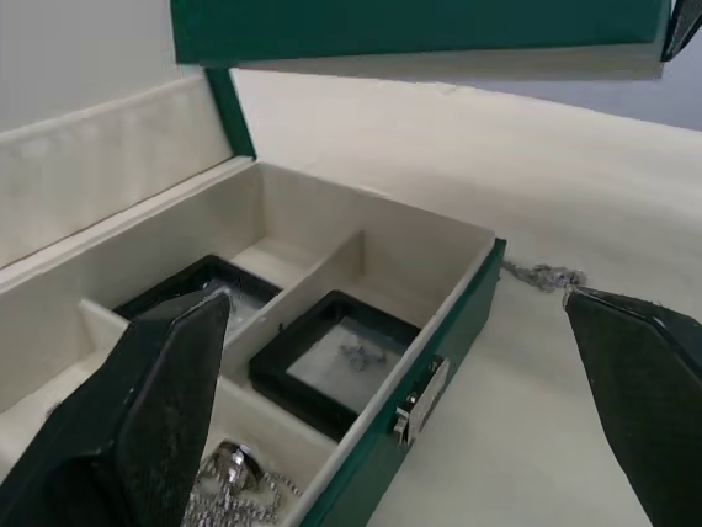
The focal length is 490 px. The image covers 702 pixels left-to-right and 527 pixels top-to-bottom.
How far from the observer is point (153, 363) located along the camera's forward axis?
0.07 meters

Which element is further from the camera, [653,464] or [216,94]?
[216,94]

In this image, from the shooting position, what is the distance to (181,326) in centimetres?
7.5

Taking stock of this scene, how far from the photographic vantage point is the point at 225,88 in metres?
0.29

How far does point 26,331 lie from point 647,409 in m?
0.23

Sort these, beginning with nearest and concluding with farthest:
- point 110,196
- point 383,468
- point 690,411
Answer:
1. point 690,411
2. point 383,468
3. point 110,196

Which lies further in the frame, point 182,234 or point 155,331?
point 182,234

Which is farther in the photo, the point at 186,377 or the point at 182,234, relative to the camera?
the point at 182,234

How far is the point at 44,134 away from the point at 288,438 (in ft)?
0.59

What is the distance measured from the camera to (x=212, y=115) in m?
0.30

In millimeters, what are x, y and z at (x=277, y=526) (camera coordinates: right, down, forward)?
(-26, 93, 170)

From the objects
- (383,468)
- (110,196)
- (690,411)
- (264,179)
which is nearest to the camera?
(690,411)

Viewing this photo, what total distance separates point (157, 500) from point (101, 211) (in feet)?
0.71

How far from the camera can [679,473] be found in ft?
0.22

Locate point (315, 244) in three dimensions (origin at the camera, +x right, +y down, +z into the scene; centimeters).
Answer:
(-2.3, -1.2, 30.6)

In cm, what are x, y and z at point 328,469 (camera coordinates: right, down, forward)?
(-0.6, 5.7, 13.4)

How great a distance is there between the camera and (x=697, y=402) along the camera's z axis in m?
0.06

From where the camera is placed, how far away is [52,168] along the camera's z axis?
0.23m

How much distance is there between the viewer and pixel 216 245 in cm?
28.9

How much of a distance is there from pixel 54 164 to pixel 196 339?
19.6 cm

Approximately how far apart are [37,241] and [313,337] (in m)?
0.14

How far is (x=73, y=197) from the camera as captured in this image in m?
0.24

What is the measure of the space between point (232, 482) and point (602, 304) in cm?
14.8
